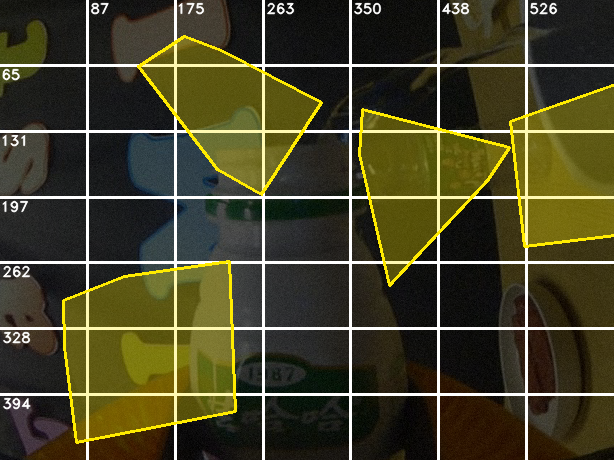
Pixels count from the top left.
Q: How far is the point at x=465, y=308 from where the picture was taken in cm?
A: It's about 77cm away.
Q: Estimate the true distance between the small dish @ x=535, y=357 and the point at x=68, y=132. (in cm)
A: The distance is about 100cm.
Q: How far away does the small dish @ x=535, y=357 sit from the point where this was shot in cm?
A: It's about 41cm away.
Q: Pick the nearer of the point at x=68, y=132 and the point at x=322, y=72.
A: The point at x=322, y=72 is in front.
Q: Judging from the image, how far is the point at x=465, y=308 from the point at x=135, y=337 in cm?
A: They're about 66cm apart.
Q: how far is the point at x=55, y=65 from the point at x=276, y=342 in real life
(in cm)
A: ~113cm
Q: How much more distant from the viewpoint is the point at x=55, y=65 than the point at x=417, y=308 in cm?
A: 15cm farther.
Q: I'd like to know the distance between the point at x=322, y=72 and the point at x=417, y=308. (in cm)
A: Roughly 50cm.
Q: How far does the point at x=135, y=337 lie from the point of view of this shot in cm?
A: It's 94cm away.
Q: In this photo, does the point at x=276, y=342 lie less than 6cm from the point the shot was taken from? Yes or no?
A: No
